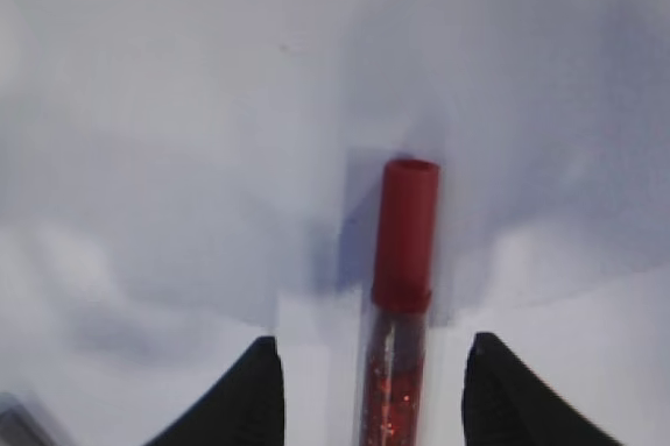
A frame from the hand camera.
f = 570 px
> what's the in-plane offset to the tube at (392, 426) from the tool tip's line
Before approaching the tube, the arm must first move 0 inches right and 1 inch down.
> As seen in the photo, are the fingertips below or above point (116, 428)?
In the photo, the fingertips are above point (116, 428).
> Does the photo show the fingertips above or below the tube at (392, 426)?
The fingertips appear above the tube at (392, 426) in the photo.
